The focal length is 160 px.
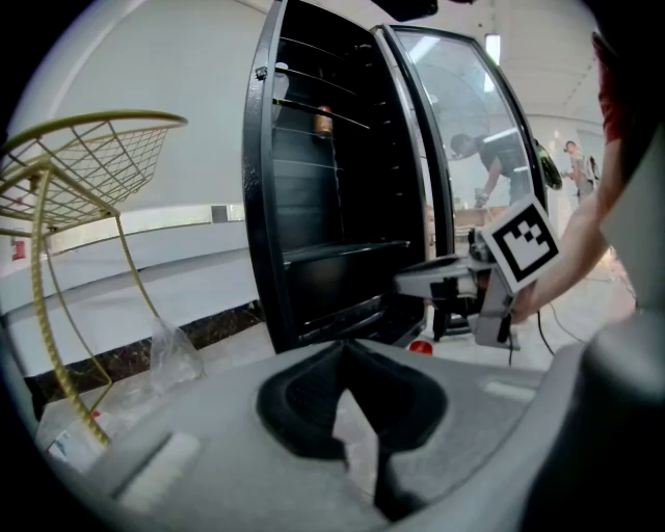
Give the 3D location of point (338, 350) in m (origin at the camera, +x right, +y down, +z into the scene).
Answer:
(0.001, 0.057, 0.095)

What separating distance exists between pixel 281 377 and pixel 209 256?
545mm

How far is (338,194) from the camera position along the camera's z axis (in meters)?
0.557

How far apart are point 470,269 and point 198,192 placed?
88.5 centimetres

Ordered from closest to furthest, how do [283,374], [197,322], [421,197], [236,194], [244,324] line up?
[283,374]
[421,197]
[197,322]
[244,324]
[236,194]

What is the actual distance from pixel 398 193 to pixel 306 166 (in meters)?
0.323

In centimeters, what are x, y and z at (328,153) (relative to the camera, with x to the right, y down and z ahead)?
(-3.1, -41.6, 52.1)

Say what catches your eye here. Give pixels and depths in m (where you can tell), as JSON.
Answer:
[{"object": "clear plastic bag", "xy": [171, 353]}, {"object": "bottle", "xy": [324, 123], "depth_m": 0.442}]

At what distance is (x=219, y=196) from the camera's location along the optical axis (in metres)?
0.589

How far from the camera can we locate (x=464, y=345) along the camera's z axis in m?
0.302

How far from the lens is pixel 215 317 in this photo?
44.8 cm

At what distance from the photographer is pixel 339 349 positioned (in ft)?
0.315

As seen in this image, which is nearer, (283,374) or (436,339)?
(283,374)

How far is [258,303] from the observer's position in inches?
22.61

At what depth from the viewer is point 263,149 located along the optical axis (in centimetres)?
14.3

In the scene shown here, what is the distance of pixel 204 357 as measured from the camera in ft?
1.198

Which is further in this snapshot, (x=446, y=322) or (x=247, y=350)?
(x=247, y=350)

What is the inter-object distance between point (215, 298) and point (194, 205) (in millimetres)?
421
